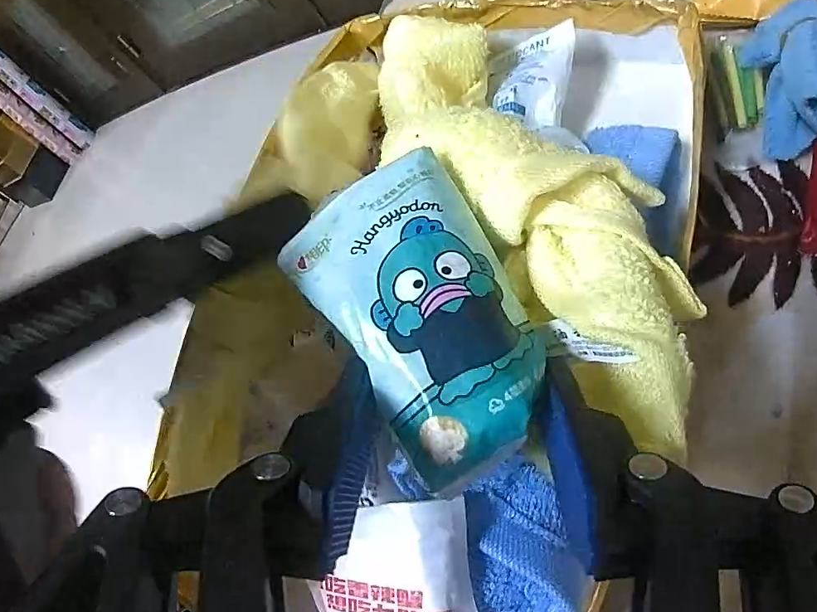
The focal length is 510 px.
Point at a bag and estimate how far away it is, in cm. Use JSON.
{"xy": [536, 78], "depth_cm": 20.3}
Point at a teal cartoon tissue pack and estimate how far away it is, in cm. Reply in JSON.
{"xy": [429, 308], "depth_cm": 11.4}
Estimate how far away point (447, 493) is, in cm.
11.0
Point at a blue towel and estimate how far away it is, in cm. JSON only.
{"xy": [528, 548], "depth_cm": 13.6}
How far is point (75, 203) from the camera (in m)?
1.67
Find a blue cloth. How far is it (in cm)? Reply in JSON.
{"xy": [810, 92], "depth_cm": 14.2}
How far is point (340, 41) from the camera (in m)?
0.26
